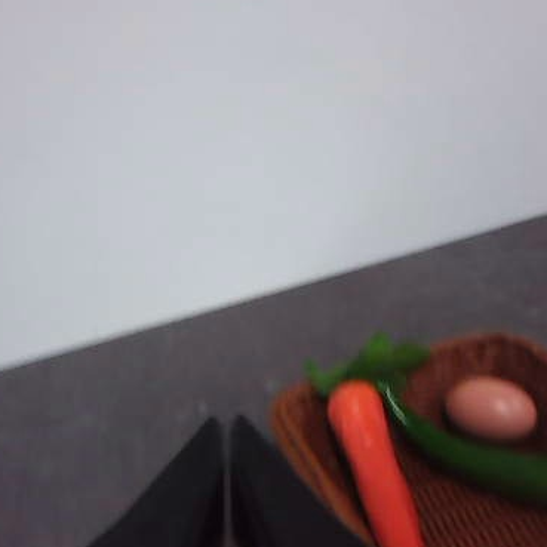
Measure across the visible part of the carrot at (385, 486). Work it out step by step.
True size ≈ 2.9 cm
Opposite edges: (358, 495), (405, 481)
Size in pixels = √((405 − 358)² + (495 − 481)²) = 49 px
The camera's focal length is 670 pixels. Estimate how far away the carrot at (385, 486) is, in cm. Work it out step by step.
Distance from the camera = focal length × true size ÷ size in pixels = 670 × 2.9 ÷ 49 = 39.7 cm
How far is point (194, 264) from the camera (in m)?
0.773
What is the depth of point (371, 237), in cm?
81.5
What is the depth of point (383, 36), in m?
0.732
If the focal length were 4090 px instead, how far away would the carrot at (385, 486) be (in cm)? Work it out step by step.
Distance from the camera = focal length × true size ÷ size in pixels = 4090 × 2.9 ÷ 49 = 242.1 cm
